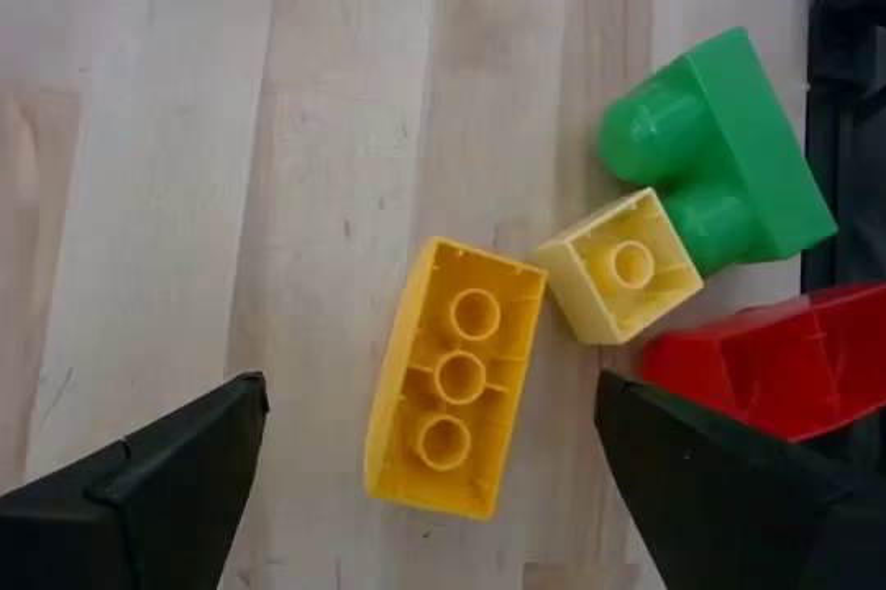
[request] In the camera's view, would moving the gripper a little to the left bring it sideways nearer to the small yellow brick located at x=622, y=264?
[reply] no
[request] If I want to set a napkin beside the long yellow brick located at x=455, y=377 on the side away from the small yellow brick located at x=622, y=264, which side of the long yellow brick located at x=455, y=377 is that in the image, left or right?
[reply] left
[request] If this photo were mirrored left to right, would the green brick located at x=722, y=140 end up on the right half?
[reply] no
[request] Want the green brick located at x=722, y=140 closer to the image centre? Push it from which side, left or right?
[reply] right
